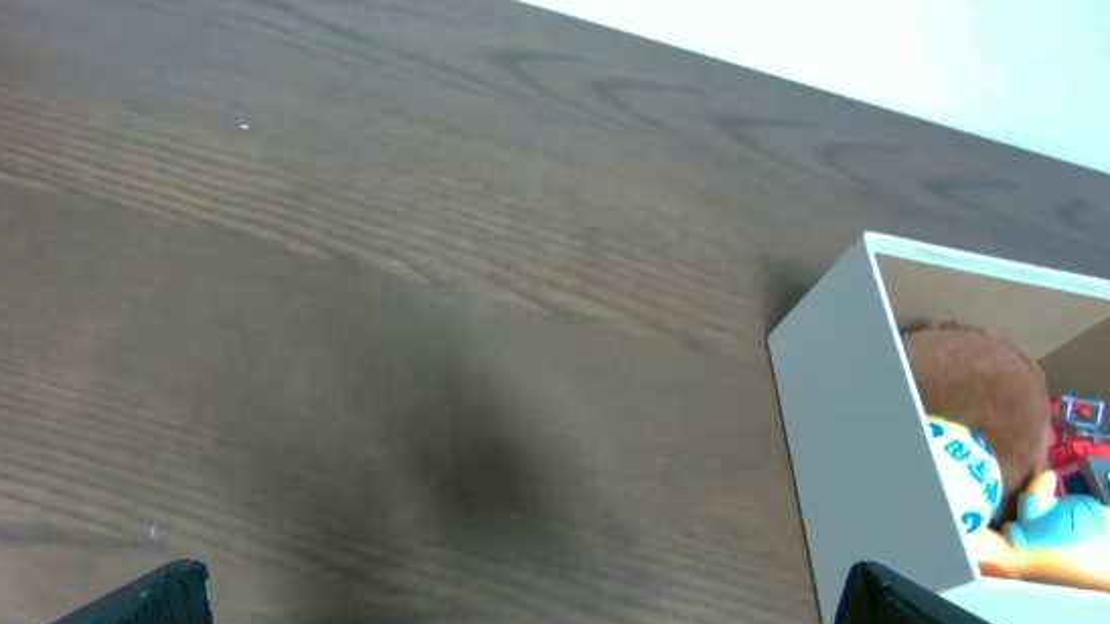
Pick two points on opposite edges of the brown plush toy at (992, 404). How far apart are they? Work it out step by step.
Actual size ~ 8.6 cm
Edge pixels: (939, 325), (1038, 471)
Apparent size = sqrt((1038 - 939)**2 + (471 - 325)**2) = 176 px
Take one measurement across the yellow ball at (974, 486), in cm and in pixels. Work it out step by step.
Actual size ~ 4.9 cm
Edge pixels: (951, 421), (987, 522)
Apparent size = sqrt((987 - 951)**2 + (522 - 421)**2) = 107 px
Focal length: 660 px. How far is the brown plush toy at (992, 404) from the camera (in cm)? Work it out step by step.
Depth = focal length * actual size / apparent size = 660 * 8.6 / 176 = 32.2 cm
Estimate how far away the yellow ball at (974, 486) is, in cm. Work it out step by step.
Depth = focal length * actual size / apparent size = 660 * 4.9 / 107 = 30.2 cm
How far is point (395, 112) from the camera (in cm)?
47.0
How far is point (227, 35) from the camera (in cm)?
47.8
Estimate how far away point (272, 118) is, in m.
0.442
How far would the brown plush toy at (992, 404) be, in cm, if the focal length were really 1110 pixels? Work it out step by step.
Depth = focal length * actual size / apparent size = 1110 * 8.6 / 176 = 54.2 cm
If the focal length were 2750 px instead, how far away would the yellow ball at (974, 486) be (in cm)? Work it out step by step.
Depth = focal length * actual size / apparent size = 2750 * 4.9 / 107 = 125.9 cm
